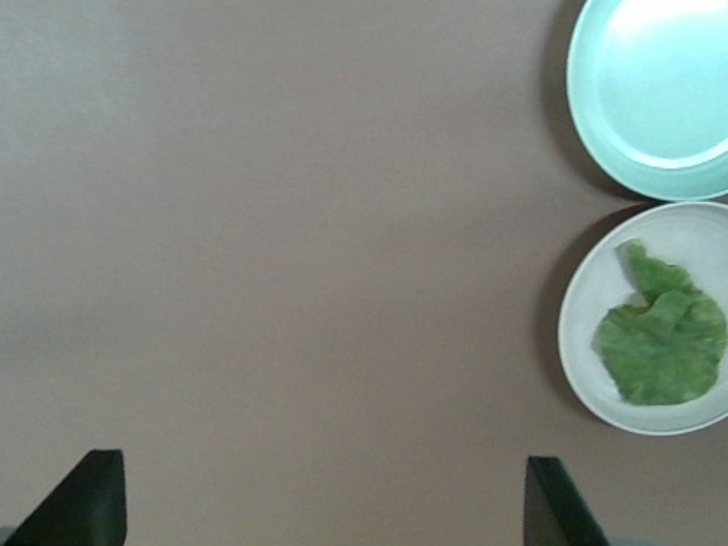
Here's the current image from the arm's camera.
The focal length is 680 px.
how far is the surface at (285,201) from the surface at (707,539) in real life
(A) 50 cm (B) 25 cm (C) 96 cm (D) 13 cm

A

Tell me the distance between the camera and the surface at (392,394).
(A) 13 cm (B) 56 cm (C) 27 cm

B

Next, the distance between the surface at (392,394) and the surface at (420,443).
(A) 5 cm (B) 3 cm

A

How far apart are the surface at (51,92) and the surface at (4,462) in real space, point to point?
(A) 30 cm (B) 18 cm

A

